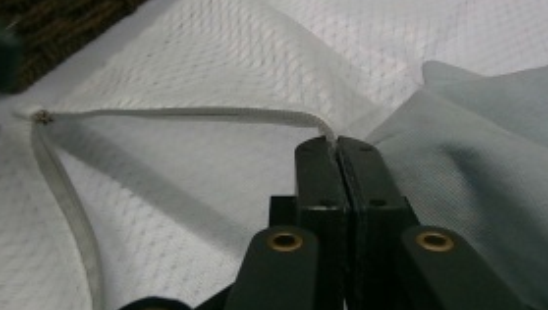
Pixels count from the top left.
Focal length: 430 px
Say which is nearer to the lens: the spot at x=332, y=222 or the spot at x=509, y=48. The spot at x=332, y=222.
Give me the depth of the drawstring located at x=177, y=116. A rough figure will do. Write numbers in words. Nineteen centimetres.
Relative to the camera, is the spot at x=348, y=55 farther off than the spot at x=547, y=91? Yes.
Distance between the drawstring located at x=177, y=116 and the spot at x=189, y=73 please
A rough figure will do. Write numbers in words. Three centimetres.
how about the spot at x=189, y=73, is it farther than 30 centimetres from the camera No.
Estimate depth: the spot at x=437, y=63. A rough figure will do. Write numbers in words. Twenty centimetres.
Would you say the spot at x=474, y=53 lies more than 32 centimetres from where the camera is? No.
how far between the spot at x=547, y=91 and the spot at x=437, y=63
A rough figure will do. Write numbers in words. Five centimetres.
